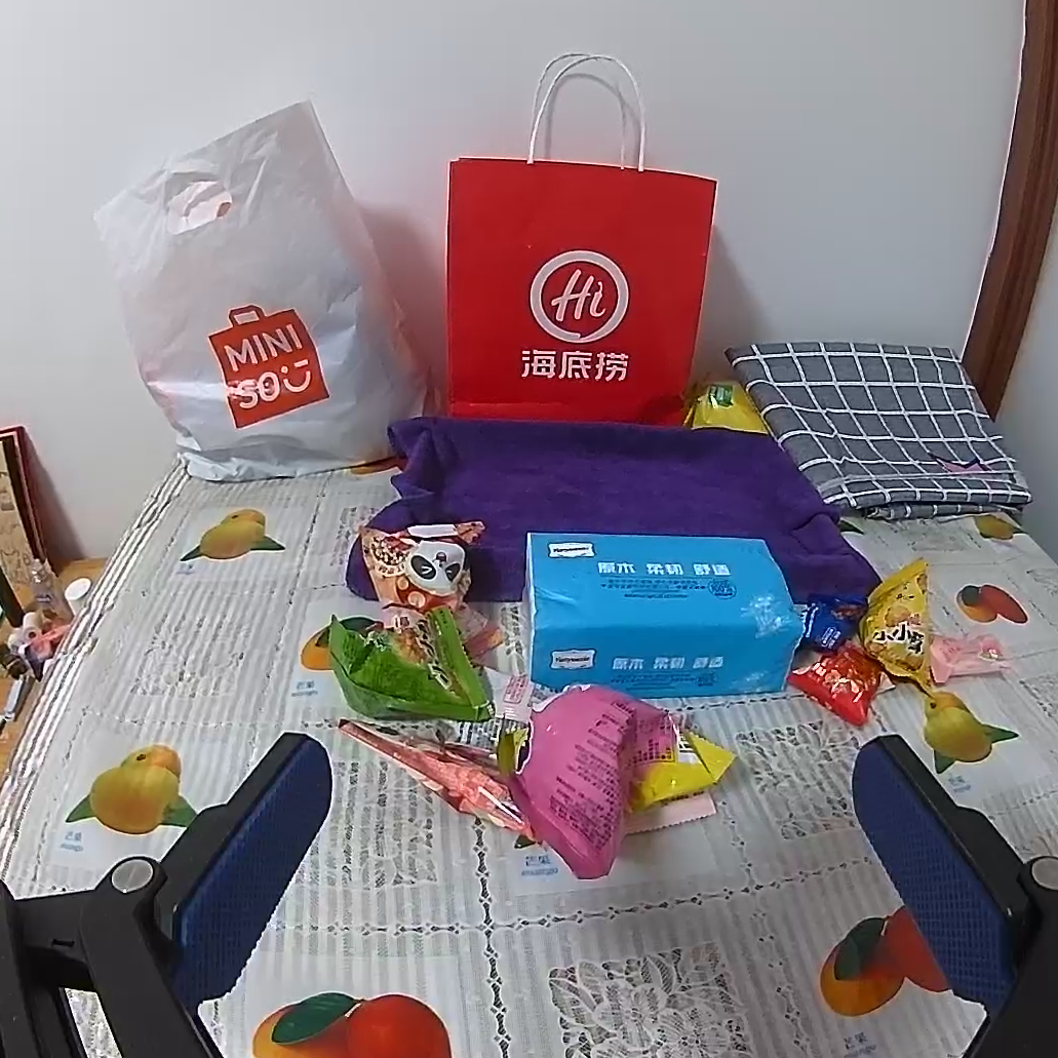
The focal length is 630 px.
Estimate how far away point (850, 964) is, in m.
0.232
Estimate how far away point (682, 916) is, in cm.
25.2
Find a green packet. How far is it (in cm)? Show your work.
Location: (407, 669)
Edges: (405, 625), (414, 717)
Size in the image = √((414 − 405)² + (717 − 625)²) = 92 px
True size ≈ 4.7 cm
Depth = focal length × true size ÷ size in the image = 630 × 4.7 ÷ 92 = 32.2 cm
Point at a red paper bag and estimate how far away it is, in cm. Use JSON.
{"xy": [573, 266], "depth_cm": 49.2}
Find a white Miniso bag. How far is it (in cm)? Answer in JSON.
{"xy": [265, 330], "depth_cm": 43.5}
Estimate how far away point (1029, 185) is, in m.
0.556
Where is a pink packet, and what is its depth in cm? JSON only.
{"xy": [590, 743], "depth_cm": 25.3}
